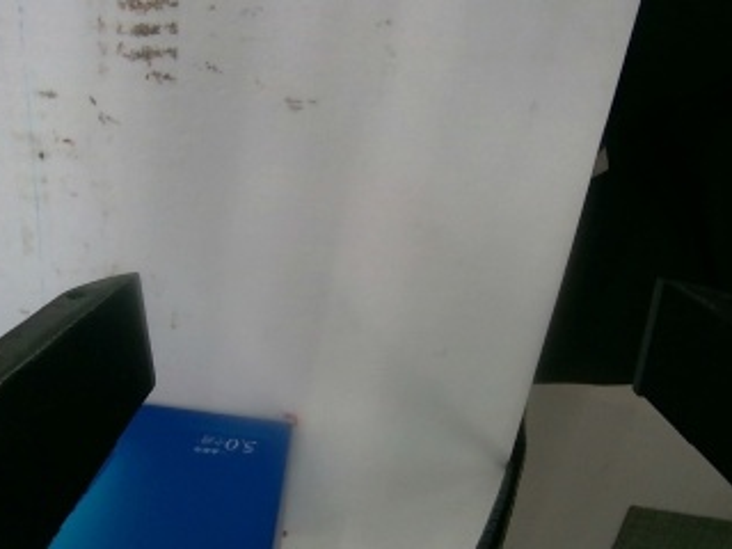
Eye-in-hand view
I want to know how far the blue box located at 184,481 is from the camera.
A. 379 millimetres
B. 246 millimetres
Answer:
B
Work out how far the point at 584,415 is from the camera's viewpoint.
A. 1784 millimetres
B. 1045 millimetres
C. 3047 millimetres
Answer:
B
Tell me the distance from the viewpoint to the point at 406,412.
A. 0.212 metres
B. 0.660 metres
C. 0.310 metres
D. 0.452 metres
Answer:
C
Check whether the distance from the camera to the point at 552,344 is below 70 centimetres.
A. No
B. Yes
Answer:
B
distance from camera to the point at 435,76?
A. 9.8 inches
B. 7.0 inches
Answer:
A
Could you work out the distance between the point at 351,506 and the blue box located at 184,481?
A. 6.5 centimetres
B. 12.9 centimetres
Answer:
B
